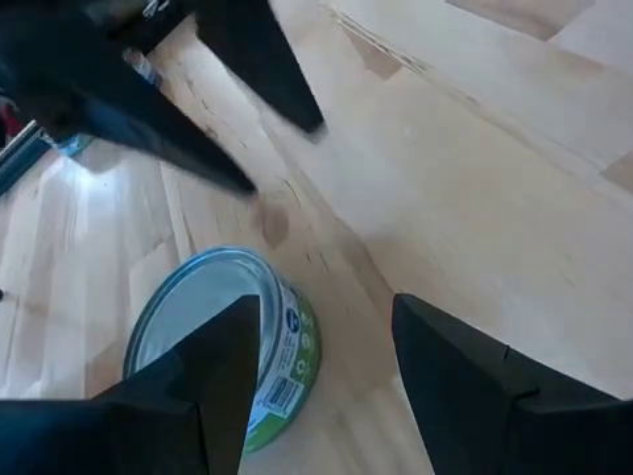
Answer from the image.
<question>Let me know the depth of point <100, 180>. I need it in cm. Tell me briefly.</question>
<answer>In this image, the depth of point <100, 180> is roughly 39.7 centimetres.</answer>
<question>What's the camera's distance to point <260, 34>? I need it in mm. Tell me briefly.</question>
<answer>In this image, the depth of point <260, 34> is roughly 143 millimetres.</answer>
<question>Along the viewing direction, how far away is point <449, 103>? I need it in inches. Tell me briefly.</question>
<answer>From the viewpoint of this photo, point <449, 103> is 8.4 inches away.</answer>
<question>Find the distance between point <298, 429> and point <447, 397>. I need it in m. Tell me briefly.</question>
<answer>The direct distance between point <298, 429> and point <447, 397> works out to 0.104 metres.</answer>
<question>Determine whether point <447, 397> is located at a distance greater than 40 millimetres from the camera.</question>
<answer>yes</answer>
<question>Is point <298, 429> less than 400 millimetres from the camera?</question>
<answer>yes</answer>
